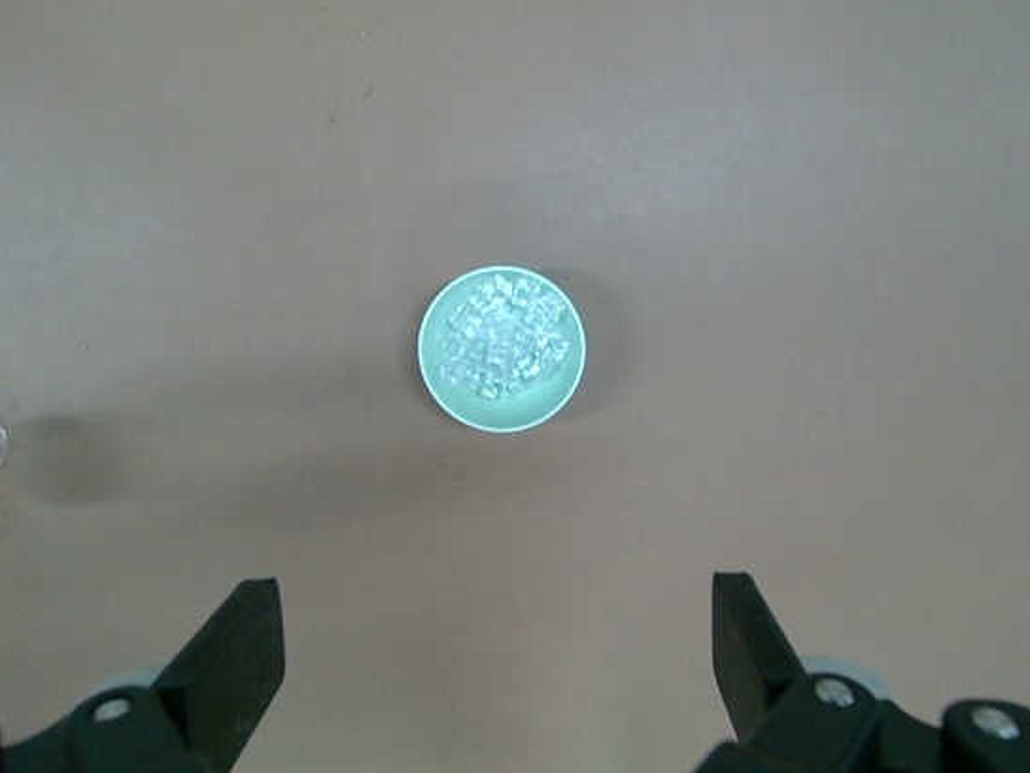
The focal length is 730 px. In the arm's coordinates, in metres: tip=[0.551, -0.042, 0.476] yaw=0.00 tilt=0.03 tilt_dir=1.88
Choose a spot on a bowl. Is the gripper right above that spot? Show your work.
Bowl: at (445, 407)
Going straight down, the gripper lands at: (534, 349)
Error right in the picture ≈ -0.073 m
Error up in the picture ≈ -0.044 m
Picture right, in the arm's axes = (cos(yaw), sin(yaw)) = (cos(0.00), sin(0.00)) = (1.000, 0.000)
Picture up, in the arm's axes = (-sin(yaw), cos(yaw)) = (0.000, 1.000)
Move = error right * picture right + error up * picture up = -0.073 * (1.000, 0.000) + (-0.044) * (0.000, 1.000) = (-0.073, -0.044) m
New position = tip + move = (0.551, -0.042) + (-0.073, -0.044) = (0.478, -0.086) m
Length of the move = sqrt((-0.073)^2 + (-0.044)^2) = 0.085 m
Lined up (within 0.02 m)? 0.085 >= 0.02, so no
